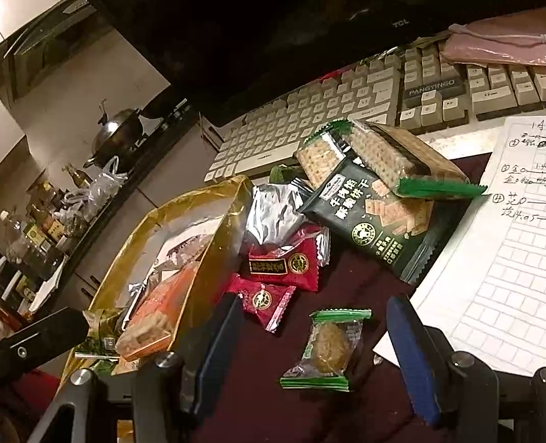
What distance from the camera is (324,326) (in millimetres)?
148

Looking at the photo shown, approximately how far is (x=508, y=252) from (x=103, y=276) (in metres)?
1.089

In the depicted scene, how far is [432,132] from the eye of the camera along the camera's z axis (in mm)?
213

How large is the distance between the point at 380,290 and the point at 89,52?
6.014 ft

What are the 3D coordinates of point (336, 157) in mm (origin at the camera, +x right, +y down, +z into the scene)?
(47, -49, 230)

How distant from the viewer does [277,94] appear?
412mm

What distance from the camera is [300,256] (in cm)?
20.0

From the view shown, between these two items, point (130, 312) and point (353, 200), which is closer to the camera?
point (353, 200)

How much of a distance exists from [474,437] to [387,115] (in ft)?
0.793

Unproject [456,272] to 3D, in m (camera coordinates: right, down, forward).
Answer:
(0.089, 0.026, 0.133)

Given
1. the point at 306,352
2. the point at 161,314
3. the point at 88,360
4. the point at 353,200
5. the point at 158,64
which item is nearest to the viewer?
the point at 306,352

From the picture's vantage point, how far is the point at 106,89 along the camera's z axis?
1.391 metres

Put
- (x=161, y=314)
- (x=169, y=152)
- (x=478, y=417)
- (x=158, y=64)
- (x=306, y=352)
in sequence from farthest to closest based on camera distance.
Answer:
1. (x=169, y=152)
2. (x=158, y=64)
3. (x=161, y=314)
4. (x=306, y=352)
5. (x=478, y=417)

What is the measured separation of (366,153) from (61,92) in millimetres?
1661

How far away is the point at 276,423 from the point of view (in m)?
0.140

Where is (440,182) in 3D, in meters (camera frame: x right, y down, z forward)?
(0.087, -0.021, 0.146)

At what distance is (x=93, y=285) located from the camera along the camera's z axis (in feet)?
2.998

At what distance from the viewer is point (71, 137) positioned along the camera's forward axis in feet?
4.171

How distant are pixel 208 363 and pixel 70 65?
1.787 metres

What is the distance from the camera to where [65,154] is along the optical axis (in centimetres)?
124.9

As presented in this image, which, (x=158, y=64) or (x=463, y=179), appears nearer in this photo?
(x=463, y=179)

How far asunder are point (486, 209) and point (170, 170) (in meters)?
1.132
